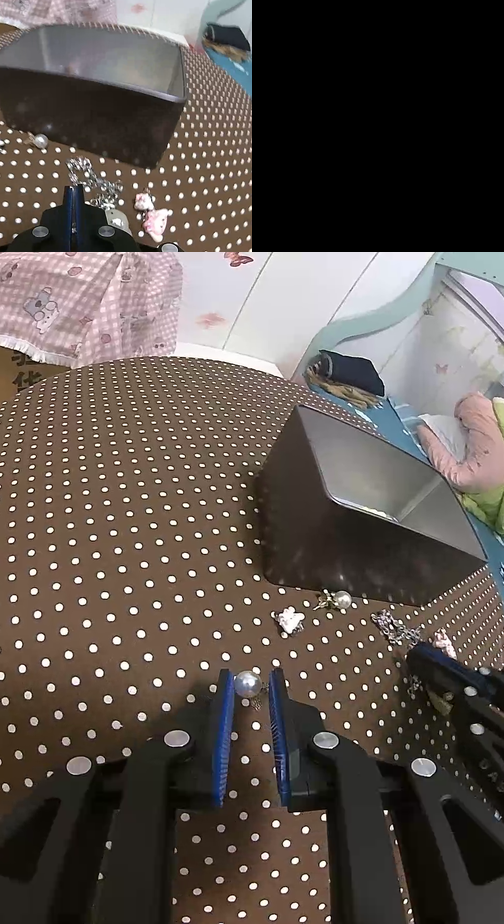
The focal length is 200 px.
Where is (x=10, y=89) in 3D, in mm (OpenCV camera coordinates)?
(-83, -29, 127)

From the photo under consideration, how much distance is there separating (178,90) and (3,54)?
13.7 centimetres

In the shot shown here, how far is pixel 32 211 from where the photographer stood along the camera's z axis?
0.380ft

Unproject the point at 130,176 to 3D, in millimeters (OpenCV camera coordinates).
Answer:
(4, 38, 149)

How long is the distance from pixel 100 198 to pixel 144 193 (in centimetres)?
3.2

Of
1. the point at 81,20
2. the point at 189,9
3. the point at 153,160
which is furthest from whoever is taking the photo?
the point at 189,9

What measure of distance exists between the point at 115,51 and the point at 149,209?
0.481 feet

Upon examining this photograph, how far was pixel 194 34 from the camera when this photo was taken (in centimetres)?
141.9

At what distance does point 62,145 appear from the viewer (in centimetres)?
15.9

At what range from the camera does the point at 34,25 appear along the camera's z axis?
727 mm

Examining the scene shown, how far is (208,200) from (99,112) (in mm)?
110

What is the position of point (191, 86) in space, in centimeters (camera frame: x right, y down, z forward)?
(9.0, -5.2, 25.5)

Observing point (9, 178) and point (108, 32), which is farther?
point (108, 32)

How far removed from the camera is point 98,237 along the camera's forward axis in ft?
0.230

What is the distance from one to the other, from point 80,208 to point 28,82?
0.088 metres

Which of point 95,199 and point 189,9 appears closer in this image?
point 95,199

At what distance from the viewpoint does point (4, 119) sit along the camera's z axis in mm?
155

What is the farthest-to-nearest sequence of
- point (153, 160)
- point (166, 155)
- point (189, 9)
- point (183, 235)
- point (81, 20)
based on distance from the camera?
point (189, 9) > point (81, 20) > point (166, 155) > point (153, 160) > point (183, 235)

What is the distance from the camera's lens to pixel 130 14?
138.2 centimetres

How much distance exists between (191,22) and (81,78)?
1.576 meters

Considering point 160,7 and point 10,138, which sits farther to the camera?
point 160,7

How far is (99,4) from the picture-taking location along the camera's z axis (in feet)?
3.363

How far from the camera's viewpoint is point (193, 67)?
0.300m
